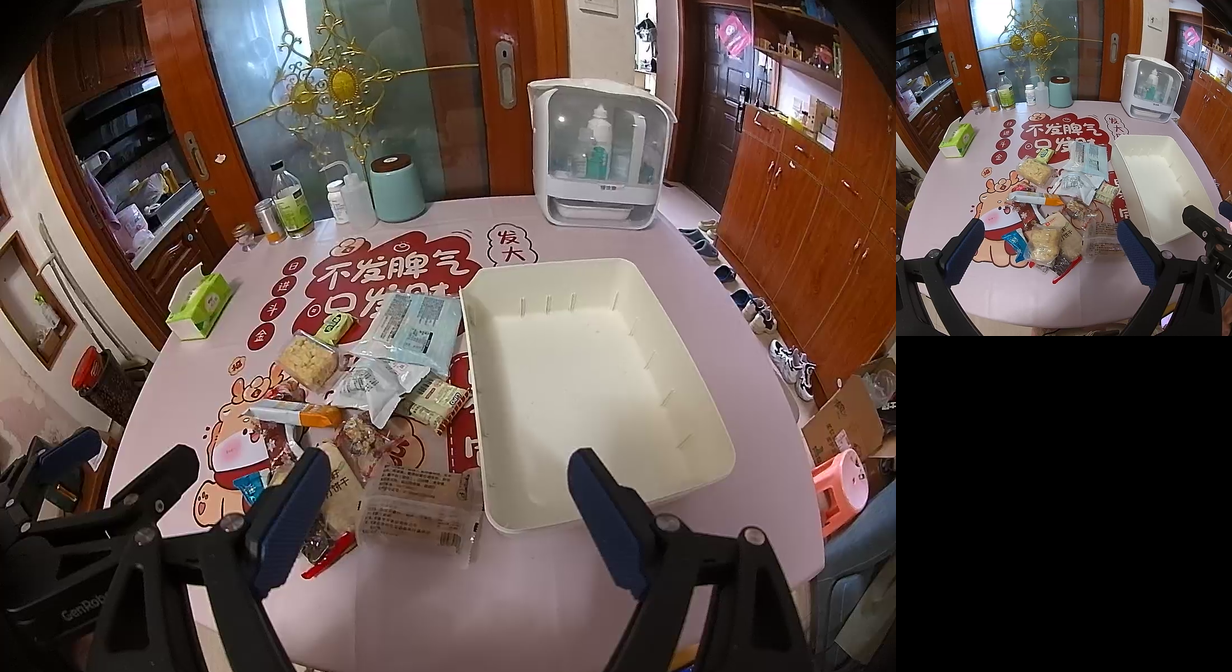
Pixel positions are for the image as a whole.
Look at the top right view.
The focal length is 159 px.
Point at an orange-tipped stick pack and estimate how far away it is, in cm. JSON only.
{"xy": [1036, 199], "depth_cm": 34.6}
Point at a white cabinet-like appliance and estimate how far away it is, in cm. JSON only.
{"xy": [1151, 88], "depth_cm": 51.2}
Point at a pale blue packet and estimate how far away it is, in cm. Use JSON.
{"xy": [1087, 158], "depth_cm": 43.8}
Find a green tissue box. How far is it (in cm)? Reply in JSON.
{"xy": [957, 139], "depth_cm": 48.6}
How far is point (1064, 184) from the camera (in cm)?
38.1
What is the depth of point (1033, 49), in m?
0.559
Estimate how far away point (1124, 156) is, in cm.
47.0
